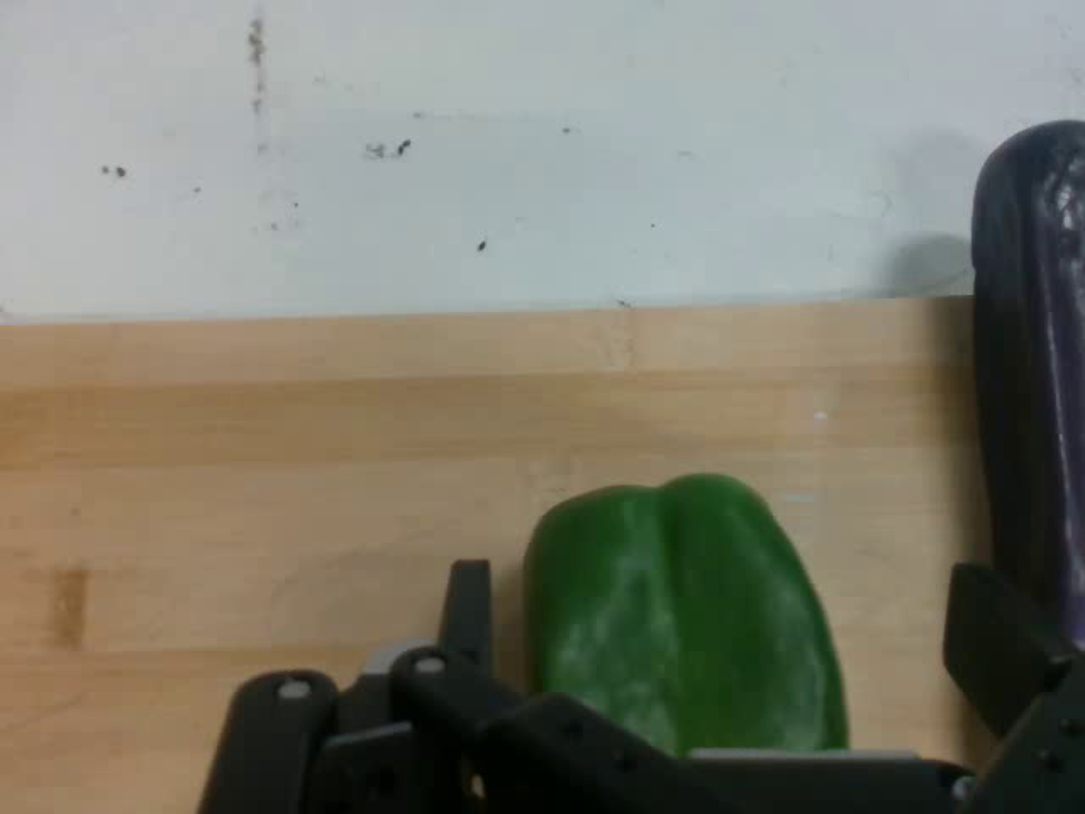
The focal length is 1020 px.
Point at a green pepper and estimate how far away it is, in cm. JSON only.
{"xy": [672, 609], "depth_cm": 20.4}
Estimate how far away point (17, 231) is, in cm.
31.3
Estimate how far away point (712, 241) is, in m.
0.31
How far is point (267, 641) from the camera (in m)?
0.26
